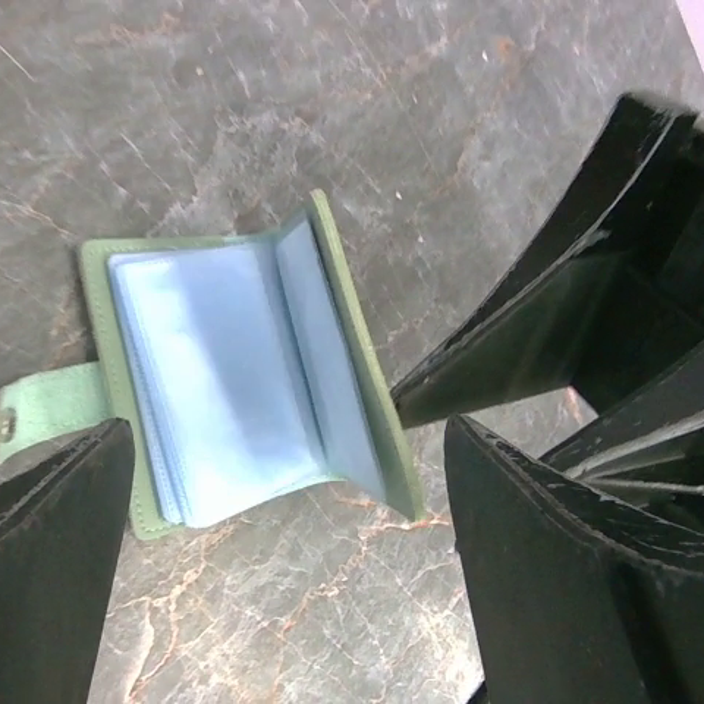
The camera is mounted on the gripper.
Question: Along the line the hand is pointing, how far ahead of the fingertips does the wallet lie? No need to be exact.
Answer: 7 cm

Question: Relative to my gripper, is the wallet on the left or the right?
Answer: left

